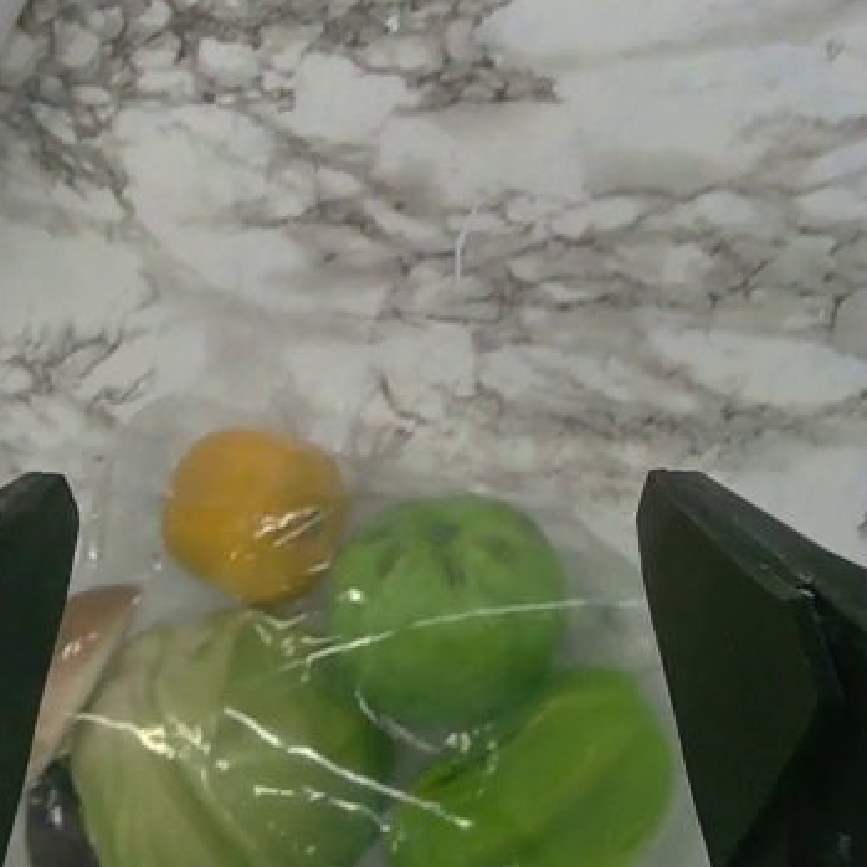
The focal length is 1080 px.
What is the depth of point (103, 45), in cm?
53.5
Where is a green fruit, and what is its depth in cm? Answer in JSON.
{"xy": [448, 577], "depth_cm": 32.0}
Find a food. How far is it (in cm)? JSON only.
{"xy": [257, 500], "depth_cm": 34.6}
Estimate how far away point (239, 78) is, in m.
0.497
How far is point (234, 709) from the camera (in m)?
0.314
